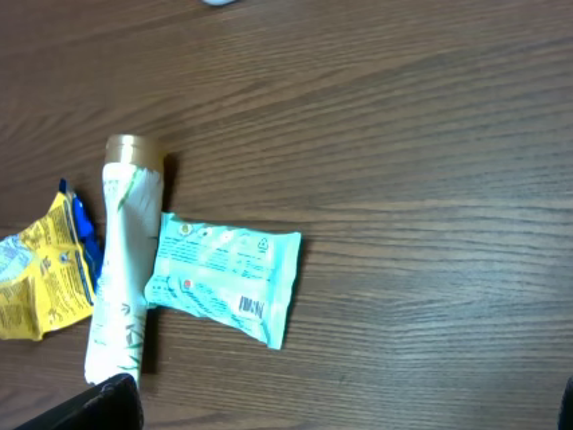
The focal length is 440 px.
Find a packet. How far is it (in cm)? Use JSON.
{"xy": [222, 280], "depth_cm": 33.4}
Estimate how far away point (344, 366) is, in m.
0.316
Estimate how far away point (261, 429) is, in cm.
32.5
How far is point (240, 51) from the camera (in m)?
0.408
